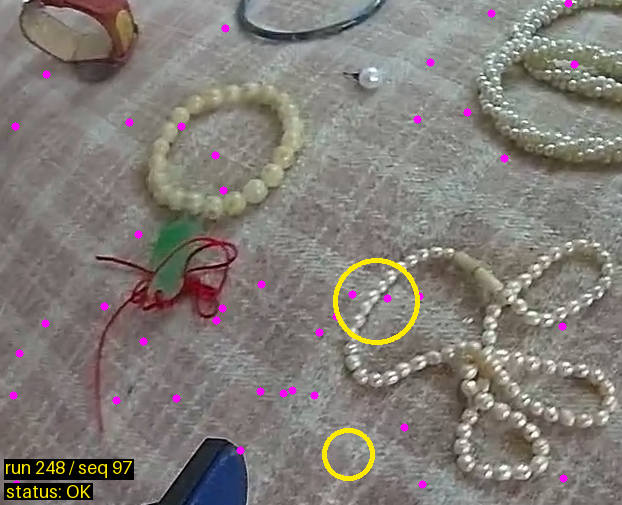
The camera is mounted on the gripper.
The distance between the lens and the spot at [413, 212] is 179 millimeters.
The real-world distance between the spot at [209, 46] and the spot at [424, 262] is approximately 143 millimeters.
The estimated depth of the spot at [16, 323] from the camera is 195 millimeters.
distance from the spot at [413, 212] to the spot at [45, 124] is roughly 172 millimeters
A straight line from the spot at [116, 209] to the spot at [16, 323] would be 55 millimeters long.
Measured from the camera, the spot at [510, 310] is 157 millimeters away.
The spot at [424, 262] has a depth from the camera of 169 millimeters.
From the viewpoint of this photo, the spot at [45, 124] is 244 millimeters away.
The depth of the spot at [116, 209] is 208 millimeters.
